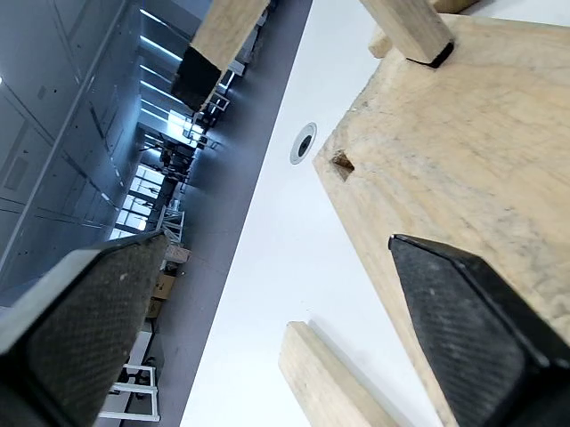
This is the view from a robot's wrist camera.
Prompt: What's the depth to the surface at (329,116)? Use centimetres. Roughly is fine. Number only.
Response: 33

Prompt: What's the depth to the surface at (351,271)? Use centimetres. Roughly is fine. Number only.
Response: 21

Prompt: What's the depth to the surface at (252,404)? Use centimetres. Roughly is fine. Number only.
Response: 26

Prompt: What's the depth to the surface at (402,126)? Use centimetres. Roughly is fine. Number only.
Response: 17

Prompt: What's the depth to the surface at (435,164)? Use centimetres. Roughly is fine. Number only.
Response: 14

Prompt: What's the depth to the surface at (533,184)? Use centimetres. Roughly is fine. Number only.
Response: 10

Prompt: the depth at the surface at (237,314)? Use centimetres. Roughly is fine. Number only.
Response: 36

